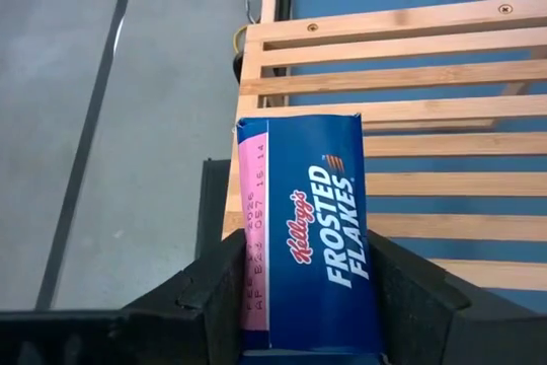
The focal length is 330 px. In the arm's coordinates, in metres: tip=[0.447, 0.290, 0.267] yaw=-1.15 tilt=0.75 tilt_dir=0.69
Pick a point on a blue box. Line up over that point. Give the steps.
Blue box: at (308, 233)
Spot straight below the gripper: (304, 242)
Error right in the picture: about 0.004 m
Error up in the picture: about -0.003 m
Picture right, in the arm's axes = (cos(yaw), sin(yaw)) = (cos(-1.15), sin(-1.15)) = (0.408, -0.913)
Picture up, in the arm's axes = (-sin(yaw), cos(yaw)) = (0.913, 0.408)
Move = error right * picture right + error up * picture up = 0.004 * (0.408, -0.913) + (-0.003) * (0.913, 0.408) = (-0.001, -0.005) m
New position = tip + move = (0.447, 0.290) + (-0.001, -0.005) = (0.446, 0.285) m
Distance to move = sqrt((-0.001)^2 + (-0.005)^2) = 0.005 m
Lined up to begin with (within 0.02 m)? 0.005 < 0.02, so yes
